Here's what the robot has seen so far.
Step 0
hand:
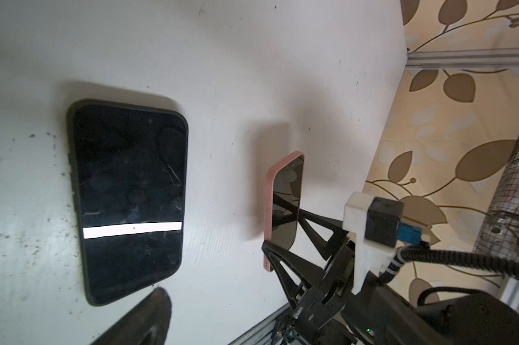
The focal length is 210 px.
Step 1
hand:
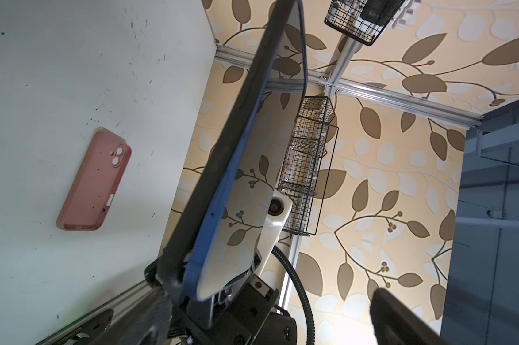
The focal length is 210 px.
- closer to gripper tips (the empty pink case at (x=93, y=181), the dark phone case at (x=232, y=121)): dark phone case
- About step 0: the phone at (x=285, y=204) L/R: right
